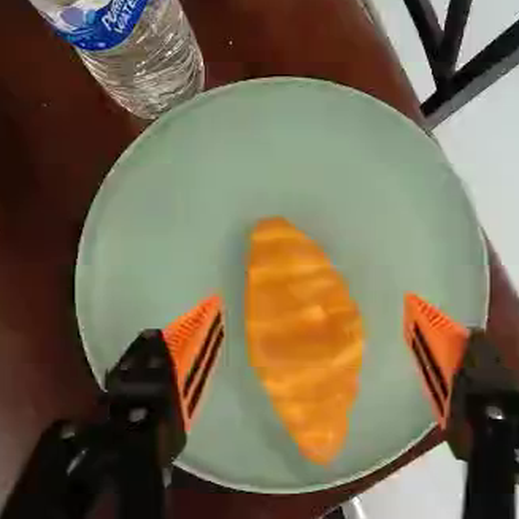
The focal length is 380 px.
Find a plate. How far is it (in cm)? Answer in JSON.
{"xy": [330, 143], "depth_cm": 25.8}
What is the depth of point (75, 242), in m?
0.24
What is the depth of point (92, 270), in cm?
22.9
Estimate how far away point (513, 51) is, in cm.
39.8
